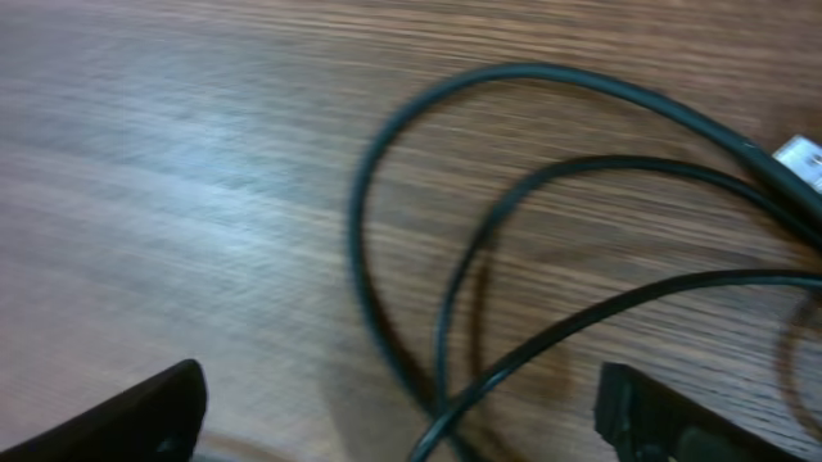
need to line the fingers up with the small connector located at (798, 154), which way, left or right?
Right
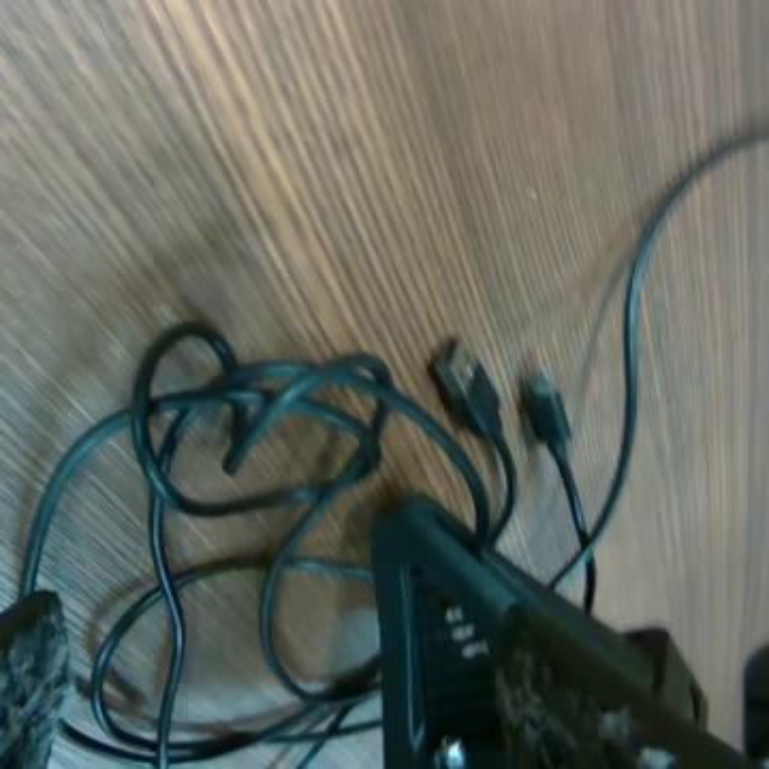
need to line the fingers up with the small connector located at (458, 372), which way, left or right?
Right
